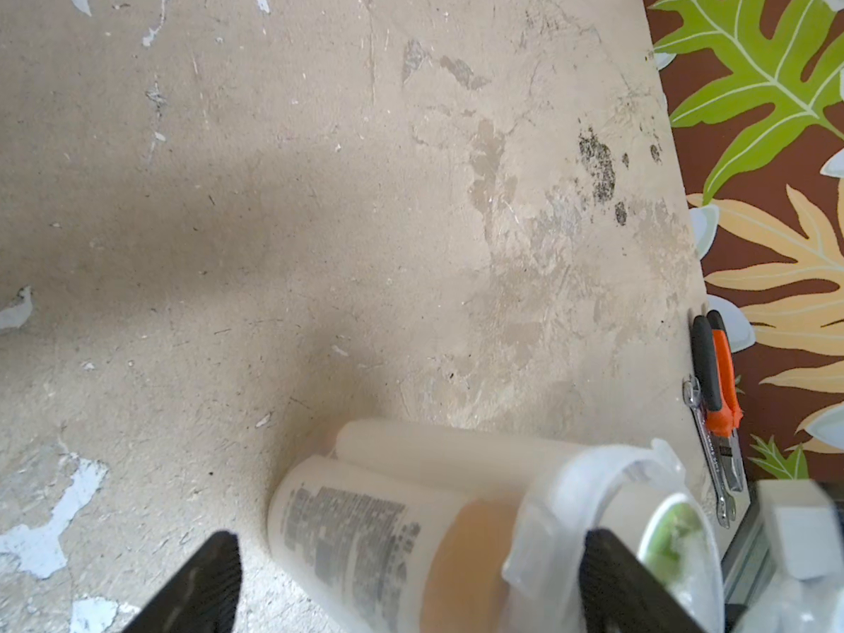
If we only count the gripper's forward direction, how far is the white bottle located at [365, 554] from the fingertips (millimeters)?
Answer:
approximately 30 millimeters
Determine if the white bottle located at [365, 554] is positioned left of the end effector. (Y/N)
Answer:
Y
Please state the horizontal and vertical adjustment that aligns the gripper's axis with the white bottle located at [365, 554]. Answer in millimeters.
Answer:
left: 15 millimeters, down: 40 millimeters
